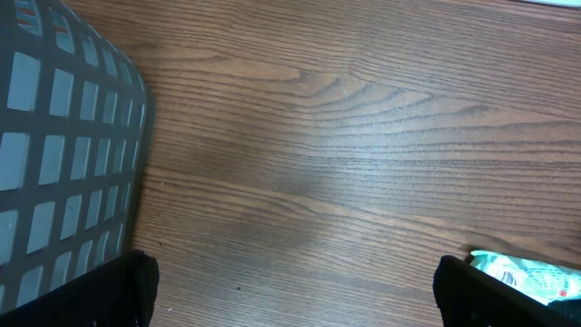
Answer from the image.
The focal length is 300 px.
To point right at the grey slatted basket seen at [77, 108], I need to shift 12.1 centimetres to the left and 2.8 centimetres up.
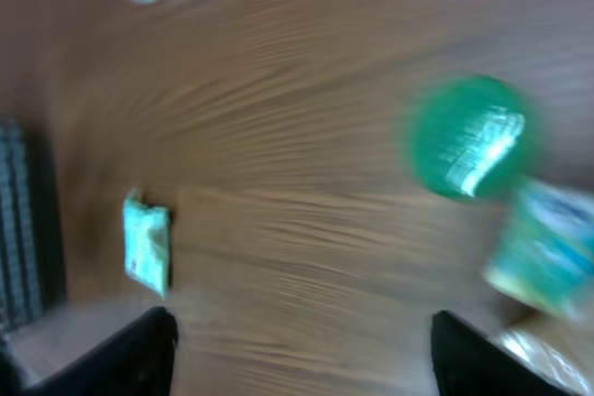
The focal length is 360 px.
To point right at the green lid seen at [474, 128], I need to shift 8.1 centimetres to the right and 2.8 centimetres up.
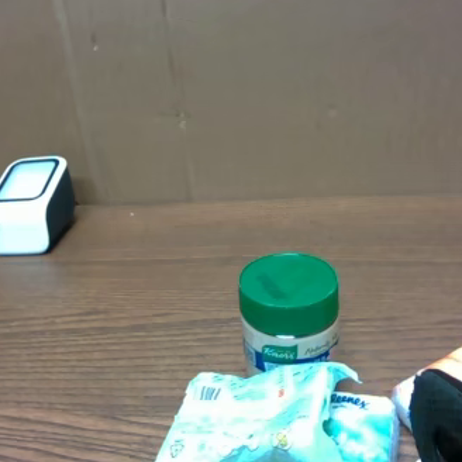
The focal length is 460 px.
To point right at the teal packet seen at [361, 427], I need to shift 9.4 centimetres to the right and 14.1 centimetres down.
